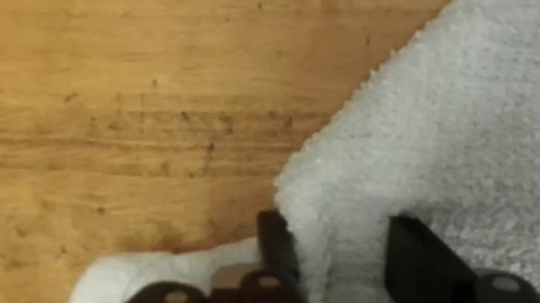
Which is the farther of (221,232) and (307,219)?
(221,232)

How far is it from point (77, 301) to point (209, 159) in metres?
0.056

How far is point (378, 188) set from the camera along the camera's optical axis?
157mm

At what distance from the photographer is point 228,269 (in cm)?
16.7

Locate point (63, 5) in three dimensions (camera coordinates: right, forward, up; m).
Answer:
(-0.059, 0.177, 0.042)

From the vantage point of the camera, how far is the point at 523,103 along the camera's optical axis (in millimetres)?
151

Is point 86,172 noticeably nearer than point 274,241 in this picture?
No

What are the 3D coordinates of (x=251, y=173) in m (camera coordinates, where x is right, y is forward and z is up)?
(-0.005, 0.175, -0.006)

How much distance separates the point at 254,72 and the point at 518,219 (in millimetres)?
76

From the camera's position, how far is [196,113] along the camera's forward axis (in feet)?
0.575

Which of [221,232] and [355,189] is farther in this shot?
[221,232]

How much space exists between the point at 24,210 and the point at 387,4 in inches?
4.76

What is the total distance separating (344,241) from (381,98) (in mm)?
37

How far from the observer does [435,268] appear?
139 millimetres

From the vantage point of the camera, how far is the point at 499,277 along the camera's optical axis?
132mm

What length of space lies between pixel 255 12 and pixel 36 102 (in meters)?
0.070

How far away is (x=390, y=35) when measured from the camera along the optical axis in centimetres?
16.4

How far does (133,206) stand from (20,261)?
4.3 centimetres

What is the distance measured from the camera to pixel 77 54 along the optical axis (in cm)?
17.9

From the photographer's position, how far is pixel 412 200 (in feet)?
0.516

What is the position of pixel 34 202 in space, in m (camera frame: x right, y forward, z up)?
(-0.072, 0.188, -0.016)
